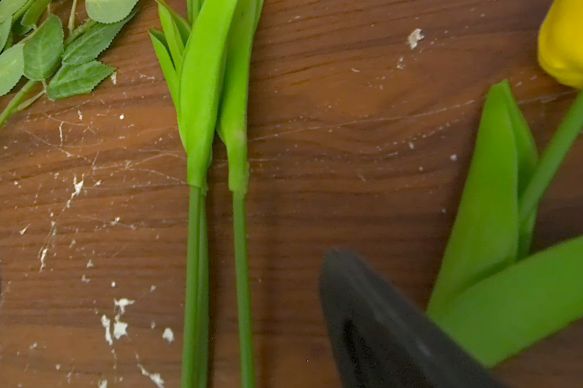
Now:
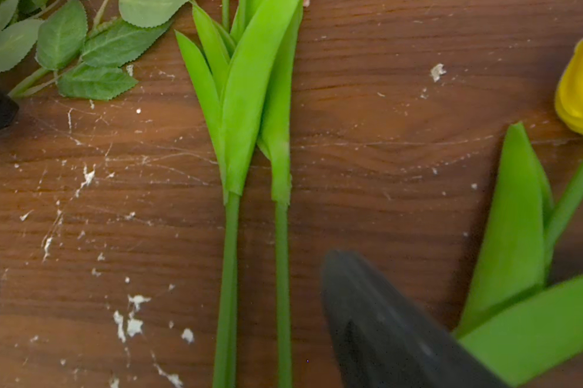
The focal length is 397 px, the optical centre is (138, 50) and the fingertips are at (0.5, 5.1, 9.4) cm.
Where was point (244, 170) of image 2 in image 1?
[204, 163]
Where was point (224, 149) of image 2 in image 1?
[185, 144]
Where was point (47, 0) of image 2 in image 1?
[37, 19]
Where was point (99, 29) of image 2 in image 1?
[75, 33]
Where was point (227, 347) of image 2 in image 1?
[199, 344]
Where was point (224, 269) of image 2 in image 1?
[189, 263]
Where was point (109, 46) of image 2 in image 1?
[85, 44]
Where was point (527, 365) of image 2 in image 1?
[500, 345]
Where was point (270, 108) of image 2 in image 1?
[227, 97]
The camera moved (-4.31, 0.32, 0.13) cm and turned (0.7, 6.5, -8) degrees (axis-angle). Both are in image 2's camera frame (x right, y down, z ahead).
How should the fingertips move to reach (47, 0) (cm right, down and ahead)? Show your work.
Same point in image 1: (37, 19)
Lens distortion: small
Corrected for the turn = (37, 19) rotated by (-0.7, -6.5, 8) degrees = (-7, 5)
Parallax in x = -7 - 47 = -54 px
Pixels from centre = -7 - 138 = -145 px
Depth = (focal length * move right - pixels from centre * move ahead) / parallax = (397 * (-4.31) - (-145) * 0.13) / (-54) = (-1711.07 - (-18.85)) / (-54) = -1692.22 / (-54) = 31.3 cm
Right of the camera ~ -7.2 cm
Down from the camera ~ -3.7 cm
Offset = (right, down, depth) - fingertips = (-7.2, -3.7, 31.3) - (0.5, 5.1, 9.4) = (-7.7, -8.8, 21.9) cm
Between the fingers? no
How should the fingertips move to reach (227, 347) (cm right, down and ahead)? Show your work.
Same point in image 1: (199, 344)
Lens distortion: small
Corrected for the turn = (199, 344) rotated by (-0.7, -6.5, 8) degrees = (112, 353)
Parallax in x = 112 - 227 = -115 px
Pixels from centre = 112 - 138 = -26 px
Depth = (focal length * move right - pixels from centre * move ahead) / parallax = (397 * (-4.31) - (-26) * 0.13) / (-115) = (-1711.07 - (-3.38)) / (-115) = -1707.69 / (-115) = 14.8 cm
Right of the camera ~ 3.3 cm
Down from the camera ~ 10.3 cm
Offset = (right, down, depth) - fingertips = (3.3, 10.3, 14.8) - (0.5, 5.1, 9.4) = (2.8, 5.2, 5.4) cm
Between the fingers? no
